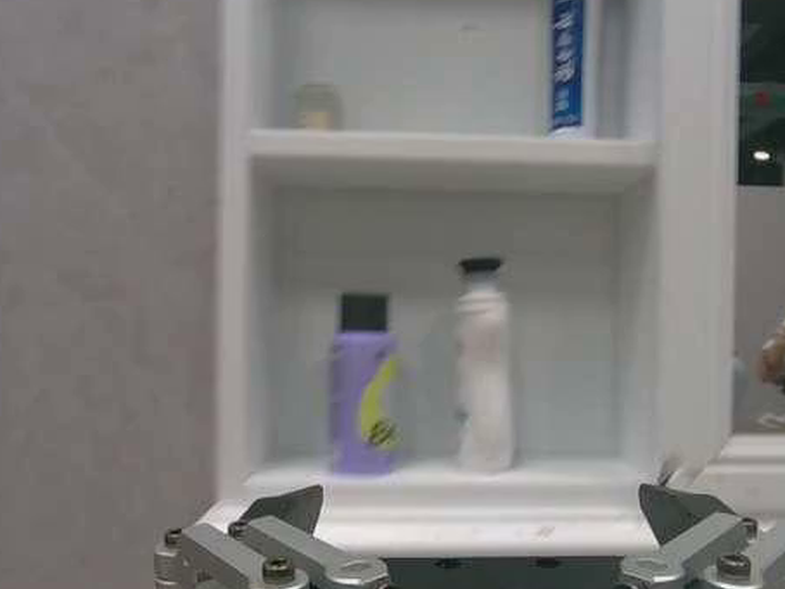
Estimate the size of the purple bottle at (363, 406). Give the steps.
Actual span ≈ 12.0 cm
Endpoints: (363, 294), (363, 474)
Span in pixels = 474 - 294 = 180 px
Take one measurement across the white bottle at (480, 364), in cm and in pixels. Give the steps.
Actual span ≈ 3.5 cm
Endpoints: (459, 364), (509, 364)
Span in pixels = 509 - 459 = 50 px
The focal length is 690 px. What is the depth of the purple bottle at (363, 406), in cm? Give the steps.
Distance = focal length × actual span / span in pixels = 690 × 12.0 / 180 = 46.0 cm
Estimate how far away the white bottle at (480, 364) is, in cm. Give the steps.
Distance = focal length × actual span / span in pixels = 690 × 3.5 / 50 = 48.3 cm
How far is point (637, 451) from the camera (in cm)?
48.9
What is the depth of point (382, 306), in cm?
46.6
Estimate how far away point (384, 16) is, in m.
0.527
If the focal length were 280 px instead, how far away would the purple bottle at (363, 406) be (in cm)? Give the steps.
Distance = focal length × actual span / span in pixels = 280 × 12.0 / 180 = 18.7 cm
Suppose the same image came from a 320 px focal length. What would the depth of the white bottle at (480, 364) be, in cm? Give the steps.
Distance = focal length × actual span / span in pixels = 320 × 3.5 / 50 = 22.4 cm
